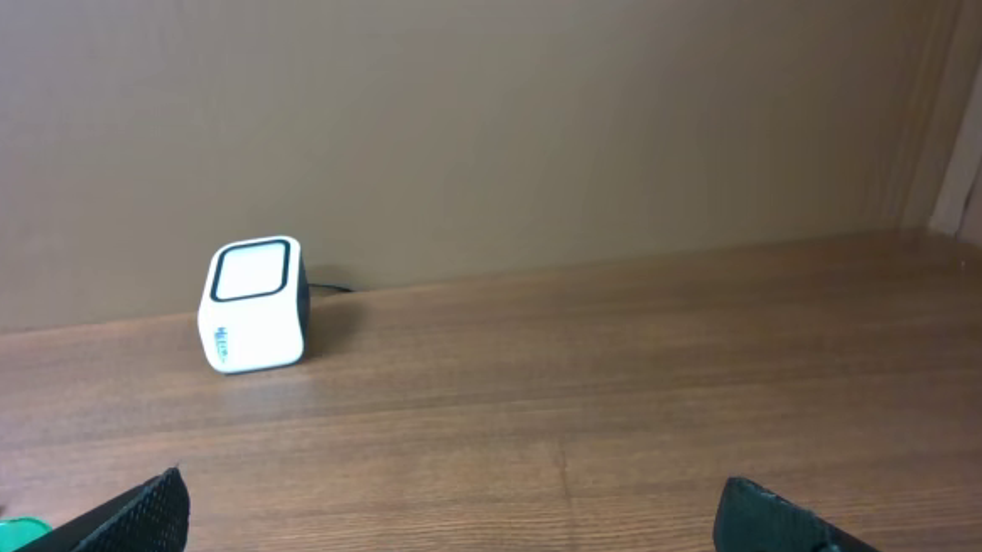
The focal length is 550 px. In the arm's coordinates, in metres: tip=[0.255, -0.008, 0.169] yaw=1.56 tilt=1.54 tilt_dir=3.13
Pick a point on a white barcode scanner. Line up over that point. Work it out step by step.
White barcode scanner: pixel (257, 294)
Spot straight below the gripper: below the picture
Error right in the picture ≈ -0.193 m
Error up in the picture ≈ 0.375 m
Picture right, in the arm's axes = (cos(yaw), sin(yaw)) = (cos(1.56), sin(1.56)) = (0.011, 1.000)
Picture up, in the arm's axes = (-sin(yaw), cos(yaw)) = (-1.000, 0.011)
Move = error right × picture right + error up × picture up = -0.193 × (0.011, 1.000) + 0.375 × (-1.000, 0.011) = (-0.377, -0.189) m
New position = tip + move = (0.255, -0.008) + (-0.377, -0.189) = (-0.122, -0.197) m
Length of the move = √((-0.377)² + (-0.189)²) = 0.422 m
Lined up before moving (within 0.02 m)? 0.422 ≥ 0.02, so no
